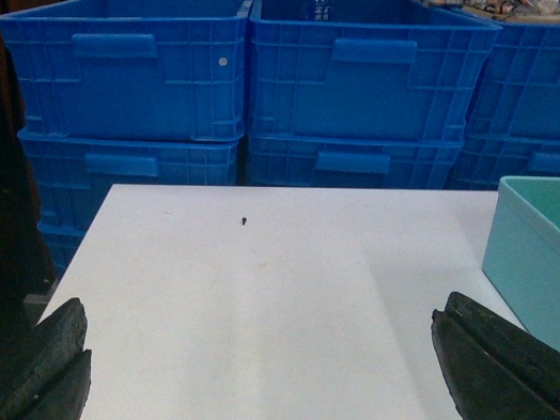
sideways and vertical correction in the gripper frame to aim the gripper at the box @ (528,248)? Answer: Right by 9.8 inches, down by 5.8 inches
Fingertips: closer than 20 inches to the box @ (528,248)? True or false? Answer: True
